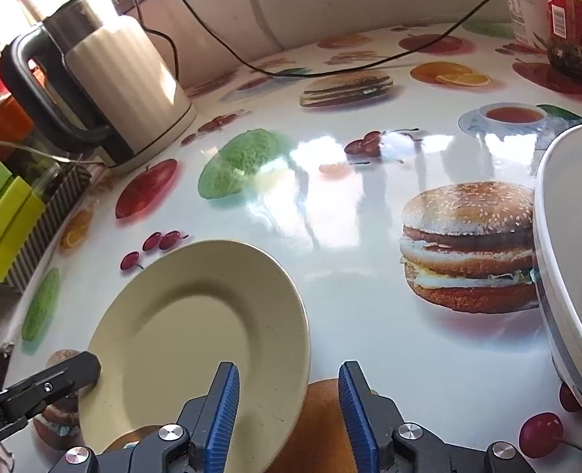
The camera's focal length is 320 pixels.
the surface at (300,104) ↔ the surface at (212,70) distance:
29.1 cm.
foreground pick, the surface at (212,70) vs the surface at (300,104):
The surface at (300,104).
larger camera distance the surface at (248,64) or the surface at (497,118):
The surface at (248,64).
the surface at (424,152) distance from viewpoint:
19.3 cm.
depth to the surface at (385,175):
19.1 cm.
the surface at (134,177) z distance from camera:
34.3 cm.
